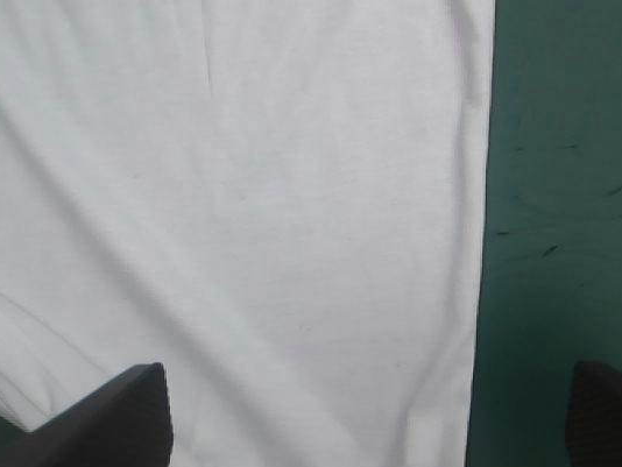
The T-shirt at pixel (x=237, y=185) is located 16 cm from the end effector's fingertips.
